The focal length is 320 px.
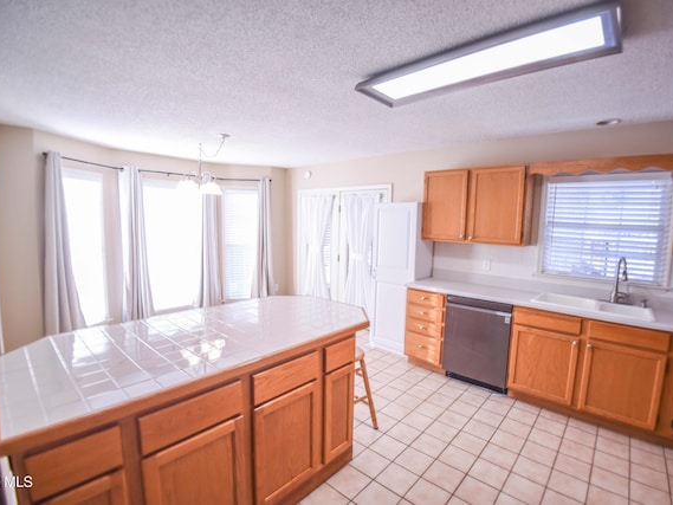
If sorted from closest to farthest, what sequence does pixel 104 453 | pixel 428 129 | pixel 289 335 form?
1. pixel 104 453
2. pixel 289 335
3. pixel 428 129

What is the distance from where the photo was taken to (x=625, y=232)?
2.67 m

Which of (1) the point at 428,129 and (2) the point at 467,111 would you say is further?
(1) the point at 428,129

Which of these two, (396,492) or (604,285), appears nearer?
(396,492)

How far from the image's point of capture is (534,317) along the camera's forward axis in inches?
105

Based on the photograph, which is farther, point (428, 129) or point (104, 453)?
point (428, 129)

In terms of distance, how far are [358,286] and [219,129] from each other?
2666 mm

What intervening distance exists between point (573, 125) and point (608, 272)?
1.33 meters

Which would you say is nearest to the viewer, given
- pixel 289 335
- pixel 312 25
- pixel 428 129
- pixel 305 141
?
pixel 312 25

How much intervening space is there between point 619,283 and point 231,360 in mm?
3166

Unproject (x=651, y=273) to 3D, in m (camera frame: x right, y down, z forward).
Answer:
(2.63, 0.18, 2.56)

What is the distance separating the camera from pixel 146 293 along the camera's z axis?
4386 mm

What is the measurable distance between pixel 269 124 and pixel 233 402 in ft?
7.60

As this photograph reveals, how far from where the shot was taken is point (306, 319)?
6.72 ft

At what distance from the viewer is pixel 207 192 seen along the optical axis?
110 inches

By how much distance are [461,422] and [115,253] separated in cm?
441

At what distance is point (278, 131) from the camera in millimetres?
3111

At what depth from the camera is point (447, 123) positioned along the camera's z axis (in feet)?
8.84

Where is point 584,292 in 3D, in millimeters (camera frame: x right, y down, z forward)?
(2293, 370, 2851)

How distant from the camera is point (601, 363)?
239cm

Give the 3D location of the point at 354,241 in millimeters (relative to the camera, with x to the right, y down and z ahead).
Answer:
(268, -154, 4618)

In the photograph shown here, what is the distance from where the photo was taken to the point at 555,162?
2718mm

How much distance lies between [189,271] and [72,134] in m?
2.20
